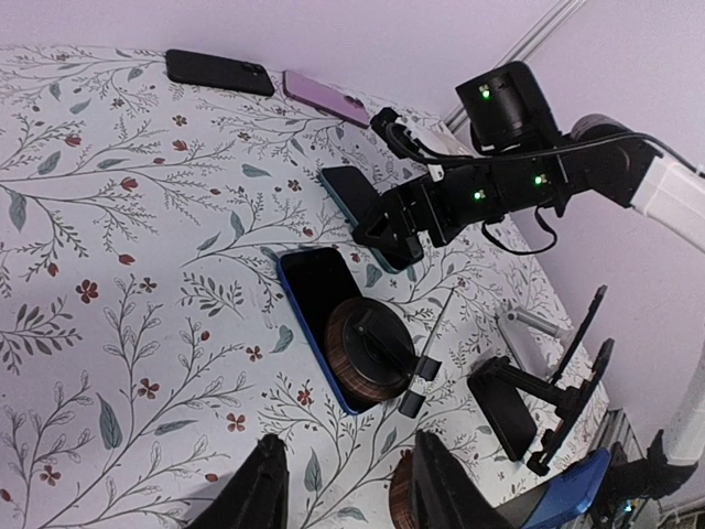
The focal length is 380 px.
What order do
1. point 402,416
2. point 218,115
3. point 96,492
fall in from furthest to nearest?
point 218,115
point 402,416
point 96,492

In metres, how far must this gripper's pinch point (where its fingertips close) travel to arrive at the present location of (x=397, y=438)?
0.223

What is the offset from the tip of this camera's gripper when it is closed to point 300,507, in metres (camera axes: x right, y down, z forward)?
(-0.034, 0.116, 0.122)

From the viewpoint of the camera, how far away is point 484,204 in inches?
12.42

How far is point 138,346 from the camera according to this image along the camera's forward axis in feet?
0.712

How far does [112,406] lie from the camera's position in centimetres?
18.7

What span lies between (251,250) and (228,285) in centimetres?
4.3

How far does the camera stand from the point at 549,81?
0.643m

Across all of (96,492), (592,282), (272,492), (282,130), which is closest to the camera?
(272,492)

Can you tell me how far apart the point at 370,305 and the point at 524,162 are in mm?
179

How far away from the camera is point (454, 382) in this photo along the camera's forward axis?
363 mm

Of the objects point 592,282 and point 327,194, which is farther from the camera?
point 592,282

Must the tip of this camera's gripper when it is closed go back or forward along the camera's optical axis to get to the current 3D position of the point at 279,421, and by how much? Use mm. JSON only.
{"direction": "forward", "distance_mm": 151}

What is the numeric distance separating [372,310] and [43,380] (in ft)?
0.859

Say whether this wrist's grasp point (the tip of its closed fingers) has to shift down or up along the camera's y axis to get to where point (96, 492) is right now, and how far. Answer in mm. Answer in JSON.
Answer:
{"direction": "down", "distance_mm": 81}

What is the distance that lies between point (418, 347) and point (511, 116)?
0.759 ft

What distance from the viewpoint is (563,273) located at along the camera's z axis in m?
0.671

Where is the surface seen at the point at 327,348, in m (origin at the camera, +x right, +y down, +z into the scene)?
(-0.017, 0.070, 0.287)

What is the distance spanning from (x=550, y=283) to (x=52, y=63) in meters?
0.881

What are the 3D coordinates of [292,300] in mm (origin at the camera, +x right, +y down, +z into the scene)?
(-46, 33, 301)

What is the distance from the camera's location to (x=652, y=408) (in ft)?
1.765

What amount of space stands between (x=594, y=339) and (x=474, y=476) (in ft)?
1.593

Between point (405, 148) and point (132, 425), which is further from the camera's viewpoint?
point (405, 148)

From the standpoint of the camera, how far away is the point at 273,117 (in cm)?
43.8

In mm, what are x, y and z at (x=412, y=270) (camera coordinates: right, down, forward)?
(72, 13, 422)

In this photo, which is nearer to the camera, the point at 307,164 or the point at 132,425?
the point at 132,425

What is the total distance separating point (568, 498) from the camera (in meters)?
0.168
